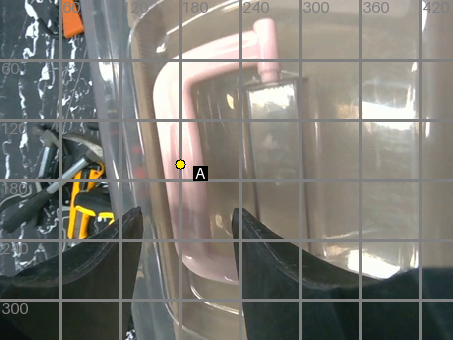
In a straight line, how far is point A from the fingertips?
approx. 2.8 cm

